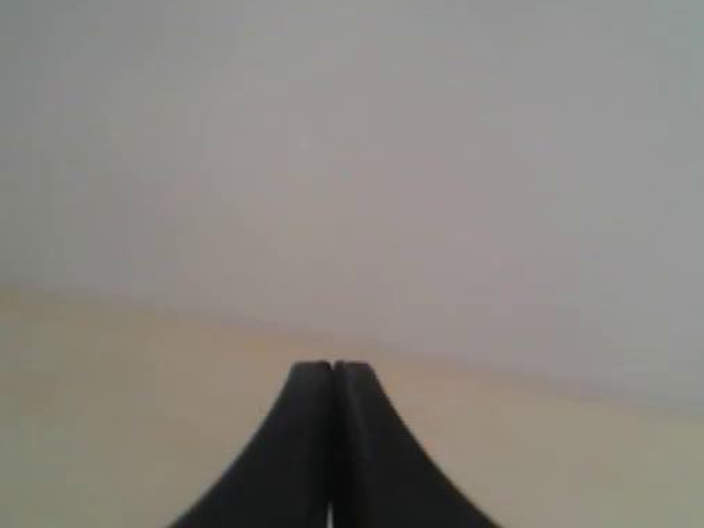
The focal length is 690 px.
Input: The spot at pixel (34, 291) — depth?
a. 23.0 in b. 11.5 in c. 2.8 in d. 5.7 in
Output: a
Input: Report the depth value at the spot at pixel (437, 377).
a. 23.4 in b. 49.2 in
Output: a
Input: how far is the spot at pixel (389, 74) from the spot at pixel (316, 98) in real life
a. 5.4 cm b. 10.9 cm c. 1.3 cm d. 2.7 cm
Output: a
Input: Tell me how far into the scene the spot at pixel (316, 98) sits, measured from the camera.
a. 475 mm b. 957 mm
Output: a
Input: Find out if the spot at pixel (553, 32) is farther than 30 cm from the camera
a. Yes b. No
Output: a
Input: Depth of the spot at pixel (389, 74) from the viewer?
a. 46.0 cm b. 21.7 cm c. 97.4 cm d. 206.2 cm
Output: a
